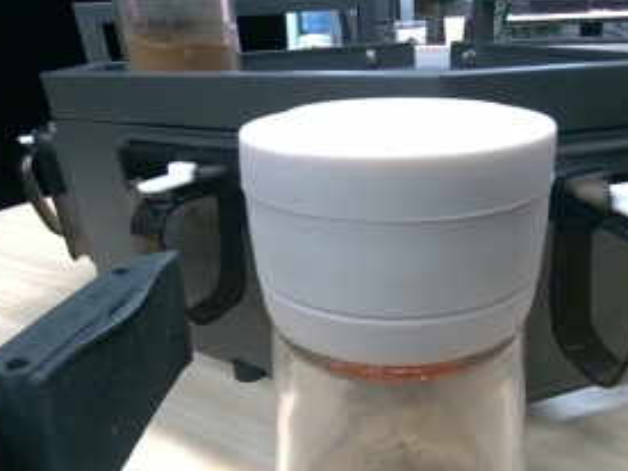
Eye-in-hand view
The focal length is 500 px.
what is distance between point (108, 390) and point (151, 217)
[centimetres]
approx 10.0 cm
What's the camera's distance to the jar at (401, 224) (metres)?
Roughly 0.066 m.
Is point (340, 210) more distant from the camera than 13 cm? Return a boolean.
False
